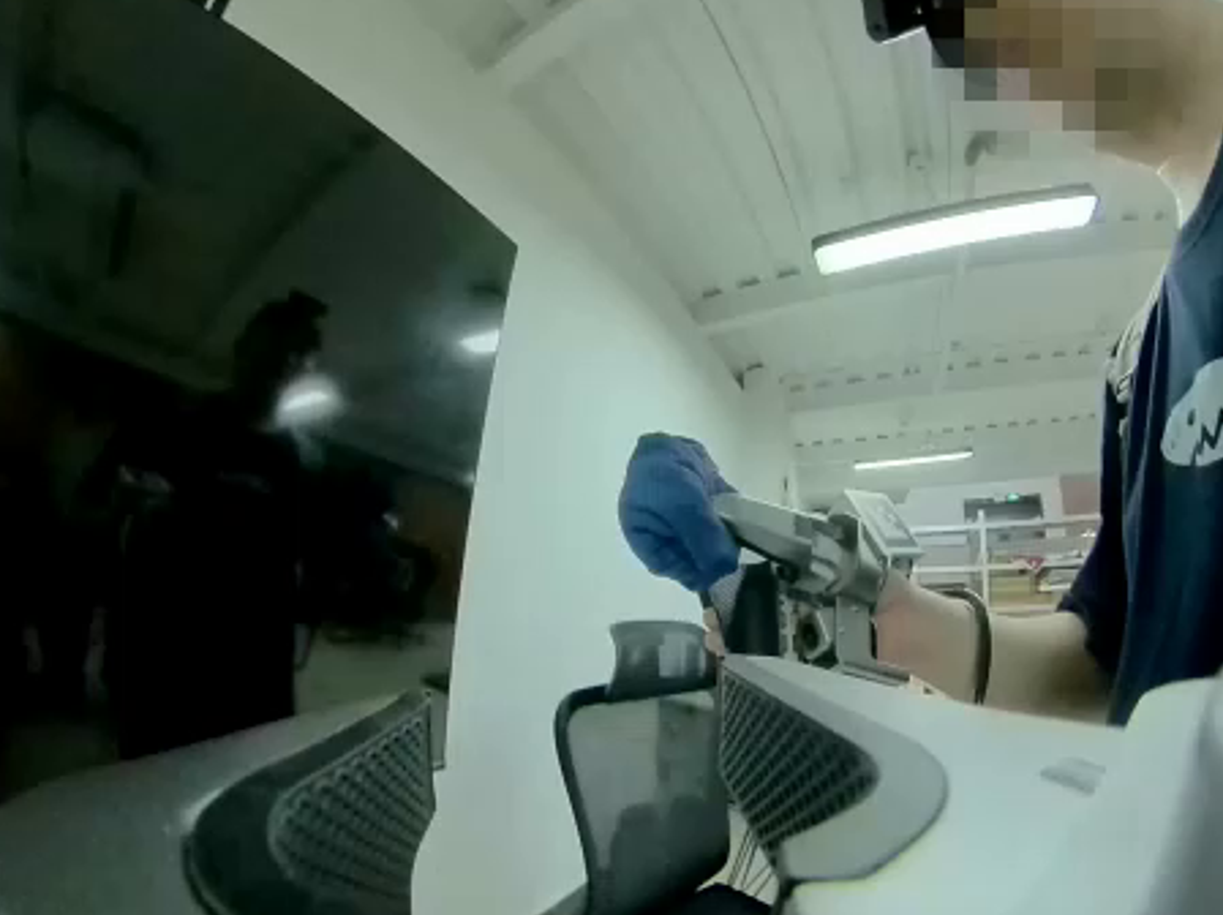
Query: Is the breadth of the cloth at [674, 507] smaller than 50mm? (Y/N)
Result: N
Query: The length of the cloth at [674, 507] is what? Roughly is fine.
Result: around 109mm
